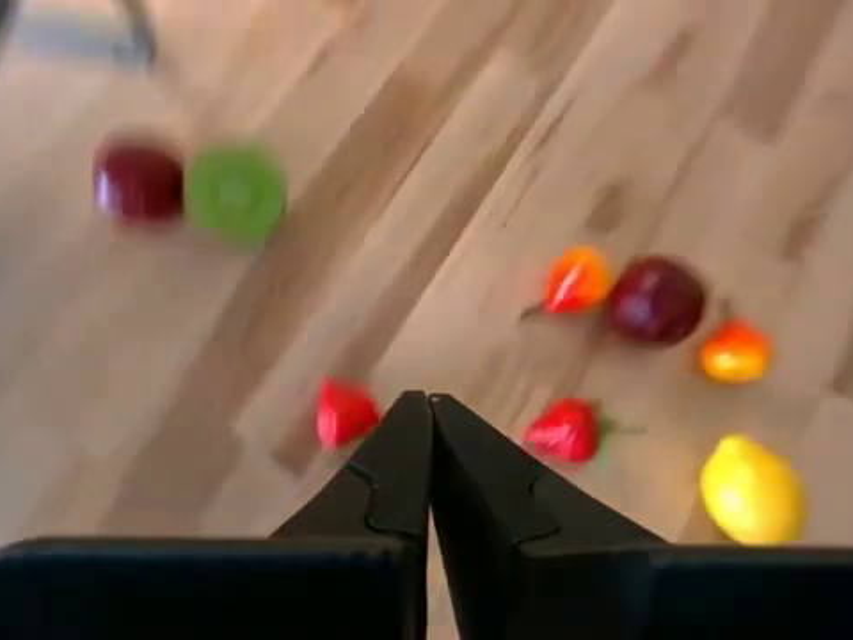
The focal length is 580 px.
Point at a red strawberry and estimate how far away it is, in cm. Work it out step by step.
Pixel: (347, 406)
Edges: (348, 384), (348, 441)
Size in pixels = 441 - 384 = 57 px
Actual size ≈ 2.9 cm
Distance = focal length * actual size / size in pixels = 580 * 2.9 / 57 = 29.5 cm
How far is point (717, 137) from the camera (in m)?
0.354
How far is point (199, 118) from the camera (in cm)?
33.0
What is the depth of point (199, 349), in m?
0.302
